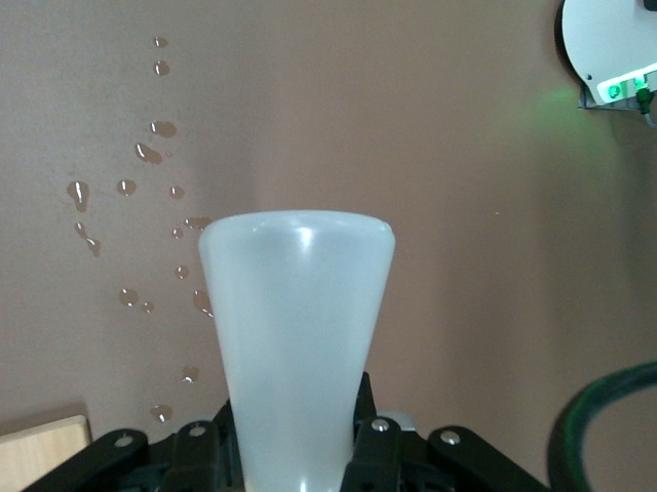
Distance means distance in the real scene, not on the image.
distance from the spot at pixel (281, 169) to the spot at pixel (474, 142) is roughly 9.4 inches
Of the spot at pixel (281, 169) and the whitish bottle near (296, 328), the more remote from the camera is the spot at pixel (281, 169).
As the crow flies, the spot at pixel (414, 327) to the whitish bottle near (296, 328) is 12.7 inches.
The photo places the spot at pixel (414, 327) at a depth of 16.4 inches.
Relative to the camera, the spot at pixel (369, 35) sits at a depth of 15.6 inches.
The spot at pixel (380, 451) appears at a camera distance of 4.0 inches.
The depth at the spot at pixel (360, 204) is 15.3 inches.
